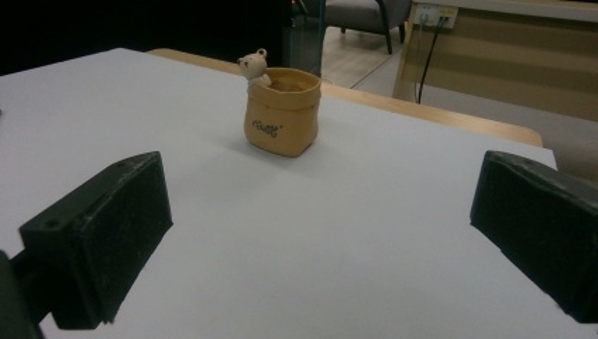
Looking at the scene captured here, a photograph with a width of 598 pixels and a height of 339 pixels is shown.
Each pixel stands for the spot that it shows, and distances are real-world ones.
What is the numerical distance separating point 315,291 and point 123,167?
166 millimetres

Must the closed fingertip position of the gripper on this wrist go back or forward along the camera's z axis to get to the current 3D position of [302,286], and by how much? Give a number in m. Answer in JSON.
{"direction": "forward", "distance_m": 0.101}

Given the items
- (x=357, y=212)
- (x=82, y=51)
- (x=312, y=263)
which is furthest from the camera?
(x=82, y=51)

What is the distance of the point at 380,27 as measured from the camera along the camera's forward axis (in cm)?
318.7

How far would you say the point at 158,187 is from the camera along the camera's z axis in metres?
0.08

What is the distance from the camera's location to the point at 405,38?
1.50m

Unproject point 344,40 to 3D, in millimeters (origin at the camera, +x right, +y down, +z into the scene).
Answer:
(554, -1540, 3659)

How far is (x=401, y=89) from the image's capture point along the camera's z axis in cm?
163.3

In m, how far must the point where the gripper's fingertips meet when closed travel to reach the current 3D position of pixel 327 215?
0.16

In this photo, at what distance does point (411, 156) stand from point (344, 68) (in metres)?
2.58

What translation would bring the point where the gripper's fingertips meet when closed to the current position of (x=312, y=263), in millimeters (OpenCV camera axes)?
(2, 64, 116)

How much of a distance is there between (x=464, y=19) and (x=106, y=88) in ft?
4.72

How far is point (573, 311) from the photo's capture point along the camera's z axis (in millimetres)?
63

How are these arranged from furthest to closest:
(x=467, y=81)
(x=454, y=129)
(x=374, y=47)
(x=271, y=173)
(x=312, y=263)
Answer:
(x=374, y=47)
(x=467, y=81)
(x=454, y=129)
(x=271, y=173)
(x=312, y=263)

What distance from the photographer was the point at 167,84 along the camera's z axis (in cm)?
51.3

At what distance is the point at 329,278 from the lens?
0.713 feet

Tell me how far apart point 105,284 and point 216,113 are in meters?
0.39

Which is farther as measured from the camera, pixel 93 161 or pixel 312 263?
pixel 93 161

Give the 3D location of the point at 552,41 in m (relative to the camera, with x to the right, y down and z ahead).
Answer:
(1.022, -0.513, 1.227)

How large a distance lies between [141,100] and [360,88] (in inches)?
83.32

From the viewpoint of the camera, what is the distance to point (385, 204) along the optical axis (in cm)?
28.3

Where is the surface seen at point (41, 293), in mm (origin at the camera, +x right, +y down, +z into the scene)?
(-46, 22, 55)

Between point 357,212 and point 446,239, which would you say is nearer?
point 446,239

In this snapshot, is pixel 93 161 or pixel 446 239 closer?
pixel 446 239

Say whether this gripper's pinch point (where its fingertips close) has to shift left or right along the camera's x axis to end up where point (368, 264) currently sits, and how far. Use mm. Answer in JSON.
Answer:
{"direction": "right", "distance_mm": 43}

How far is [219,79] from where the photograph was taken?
53.7 cm

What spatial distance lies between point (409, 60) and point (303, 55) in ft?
2.49
